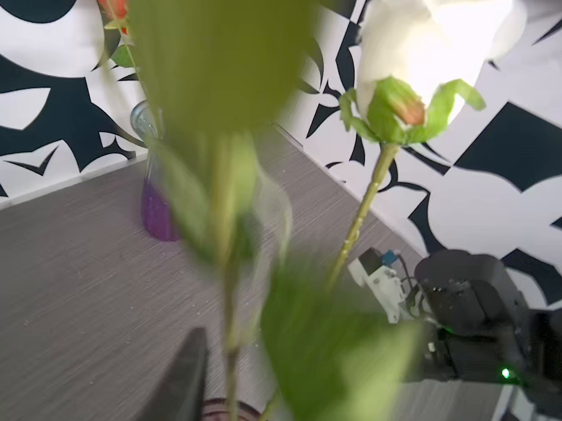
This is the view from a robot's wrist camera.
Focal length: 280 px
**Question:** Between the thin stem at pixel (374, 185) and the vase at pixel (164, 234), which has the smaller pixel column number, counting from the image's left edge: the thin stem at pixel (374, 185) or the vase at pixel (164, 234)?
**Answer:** The vase.

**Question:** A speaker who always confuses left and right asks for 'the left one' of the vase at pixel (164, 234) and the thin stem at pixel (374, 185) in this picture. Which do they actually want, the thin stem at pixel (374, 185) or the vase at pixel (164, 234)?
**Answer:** The thin stem.

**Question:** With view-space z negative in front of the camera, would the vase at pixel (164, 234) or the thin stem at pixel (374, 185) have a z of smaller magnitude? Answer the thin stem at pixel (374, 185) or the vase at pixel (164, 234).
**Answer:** The thin stem.

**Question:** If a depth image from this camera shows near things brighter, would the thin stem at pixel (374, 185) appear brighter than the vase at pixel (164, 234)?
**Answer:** Yes.

